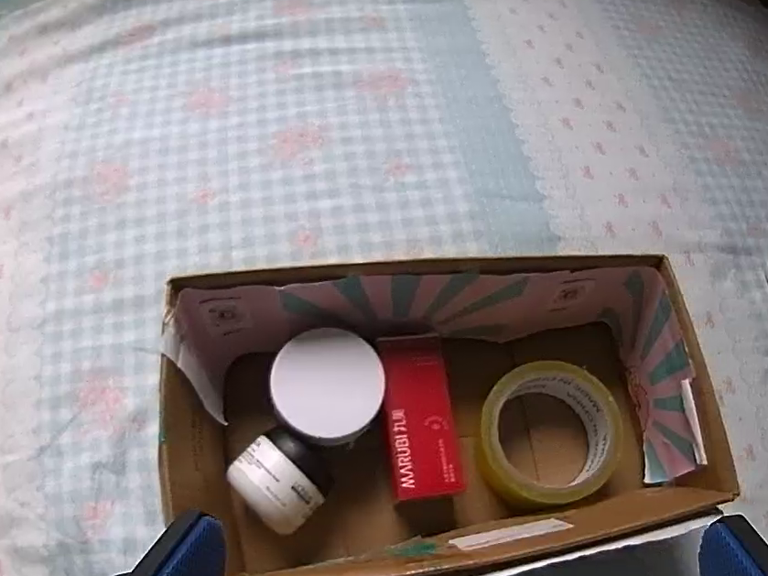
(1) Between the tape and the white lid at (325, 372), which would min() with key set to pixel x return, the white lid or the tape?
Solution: the white lid
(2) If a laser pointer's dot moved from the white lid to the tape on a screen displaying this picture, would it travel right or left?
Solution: right
